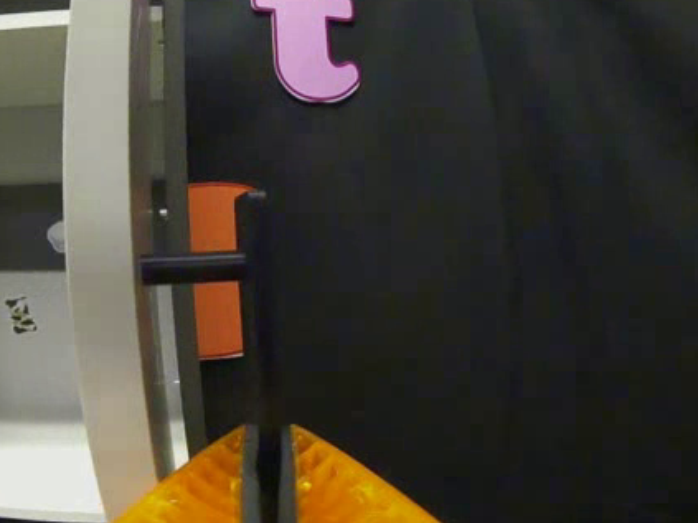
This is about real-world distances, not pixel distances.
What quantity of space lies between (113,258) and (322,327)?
0.709m

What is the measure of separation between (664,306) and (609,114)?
15.35 inches

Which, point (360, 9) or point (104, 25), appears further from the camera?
point (360, 9)

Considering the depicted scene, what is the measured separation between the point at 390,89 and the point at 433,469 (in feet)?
2.554

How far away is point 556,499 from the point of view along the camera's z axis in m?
0.903

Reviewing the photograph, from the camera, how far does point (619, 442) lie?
2.704 ft

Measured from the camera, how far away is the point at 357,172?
0.832 metres

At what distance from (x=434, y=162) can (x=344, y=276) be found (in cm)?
27.9

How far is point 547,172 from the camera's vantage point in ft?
3.094

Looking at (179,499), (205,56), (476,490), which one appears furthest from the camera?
(476,490)

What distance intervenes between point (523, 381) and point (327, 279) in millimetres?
492

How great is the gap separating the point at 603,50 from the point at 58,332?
1.016m

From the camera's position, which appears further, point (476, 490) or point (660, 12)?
point (476, 490)

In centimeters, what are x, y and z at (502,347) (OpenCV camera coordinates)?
(30.2, 19.5, 99.7)

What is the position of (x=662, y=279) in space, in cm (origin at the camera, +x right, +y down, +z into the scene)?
(53.3, 5.5, 78.5)

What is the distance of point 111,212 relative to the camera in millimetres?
115

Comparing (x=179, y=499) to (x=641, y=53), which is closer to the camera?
(x=179, y=499)

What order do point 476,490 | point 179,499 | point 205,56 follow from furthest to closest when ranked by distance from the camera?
1. point 476,490
2. point 205,56
3. point 179,499

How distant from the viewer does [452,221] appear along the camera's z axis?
0.925 m

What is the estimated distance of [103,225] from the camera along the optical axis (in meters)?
0.115

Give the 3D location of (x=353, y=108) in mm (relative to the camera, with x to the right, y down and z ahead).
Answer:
(12, -278, 818)

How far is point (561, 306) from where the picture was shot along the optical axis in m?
0.942

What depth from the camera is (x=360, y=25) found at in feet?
2.691
